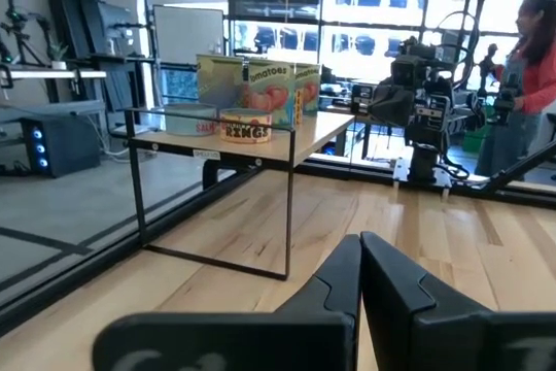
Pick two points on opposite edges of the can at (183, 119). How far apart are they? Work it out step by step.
Real span ≈ 6.3 cm
Edges: (165, 119), (214, 119)
Span in the image = 214 - 165 = 49 px
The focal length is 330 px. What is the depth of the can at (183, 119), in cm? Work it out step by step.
Distance from the camera = focal length * real span / span in the image = 330 * 6.3 / 49 = 42.4 cm
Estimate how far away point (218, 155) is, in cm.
36.3
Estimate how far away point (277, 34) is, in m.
3.658
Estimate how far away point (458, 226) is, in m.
0.573
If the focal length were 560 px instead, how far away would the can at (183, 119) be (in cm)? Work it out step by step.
Distance from the camera = focal length * real span / span in the image = 560 * 6.3 / 49 = 72.0 cm
